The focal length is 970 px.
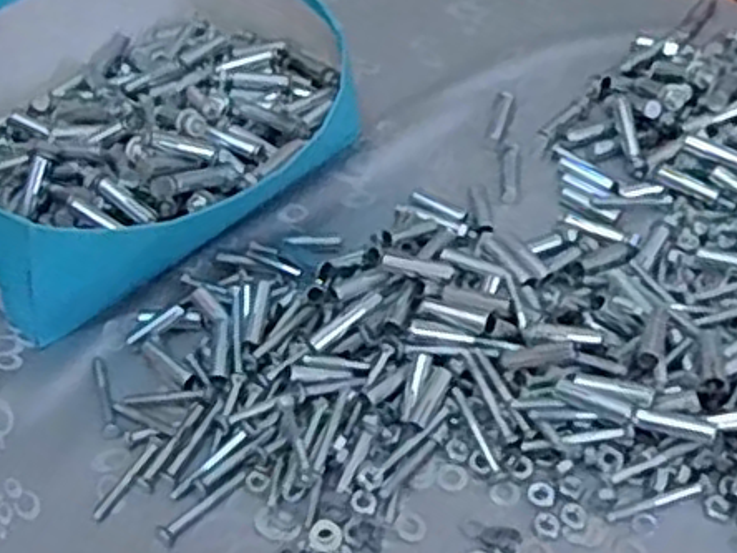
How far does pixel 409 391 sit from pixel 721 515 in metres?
0.168

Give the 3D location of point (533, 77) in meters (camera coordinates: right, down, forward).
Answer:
(0.119, -0.147, 0.751)

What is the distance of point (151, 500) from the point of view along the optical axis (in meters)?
0.504

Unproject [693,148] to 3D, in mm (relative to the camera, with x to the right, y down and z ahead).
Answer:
(204, -81, 663)

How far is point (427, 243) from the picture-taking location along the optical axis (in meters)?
0.611

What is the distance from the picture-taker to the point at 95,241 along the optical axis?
1.703 ft

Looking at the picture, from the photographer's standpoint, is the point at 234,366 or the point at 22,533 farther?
the point at 234,366

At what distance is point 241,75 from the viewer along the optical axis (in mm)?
672

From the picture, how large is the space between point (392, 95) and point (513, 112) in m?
0.087

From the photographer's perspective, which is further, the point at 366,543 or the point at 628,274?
the point at 628,274

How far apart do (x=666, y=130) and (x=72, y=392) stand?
429 millimetres

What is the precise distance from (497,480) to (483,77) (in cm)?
34.2

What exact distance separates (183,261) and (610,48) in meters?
0.370

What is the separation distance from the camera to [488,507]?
518mm

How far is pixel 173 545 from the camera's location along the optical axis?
1.603 feet

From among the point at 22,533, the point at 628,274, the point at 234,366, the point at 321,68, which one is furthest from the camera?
the point at 321,68

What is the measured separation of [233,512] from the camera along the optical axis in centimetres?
50.3

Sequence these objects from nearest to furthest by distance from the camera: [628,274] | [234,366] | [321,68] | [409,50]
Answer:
[234,366] → [628,274] → [321,68] → [409,50]

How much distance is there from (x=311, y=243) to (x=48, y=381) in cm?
19.0

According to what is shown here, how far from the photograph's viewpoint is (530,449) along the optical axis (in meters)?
0.531

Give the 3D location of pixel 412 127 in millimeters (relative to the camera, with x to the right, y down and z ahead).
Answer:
(29, -107, 711)

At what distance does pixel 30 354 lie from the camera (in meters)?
0.572
